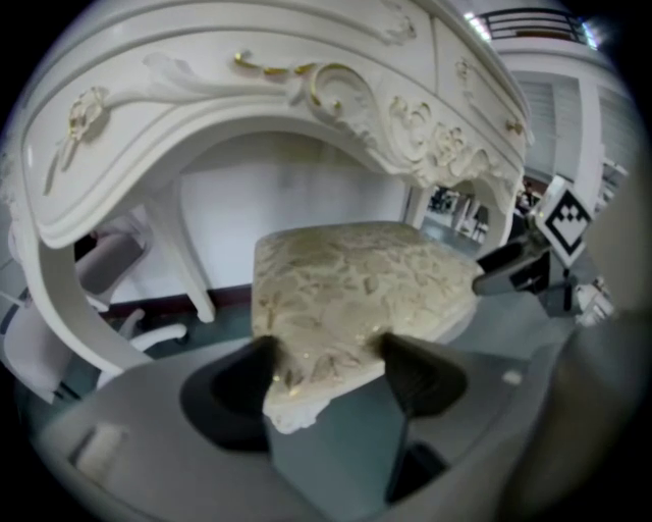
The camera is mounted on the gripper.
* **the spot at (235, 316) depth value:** 0.56 meters
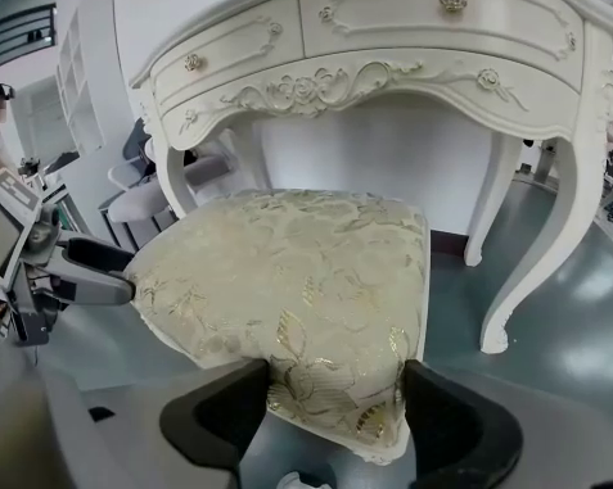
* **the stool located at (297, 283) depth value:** 0.11 meters
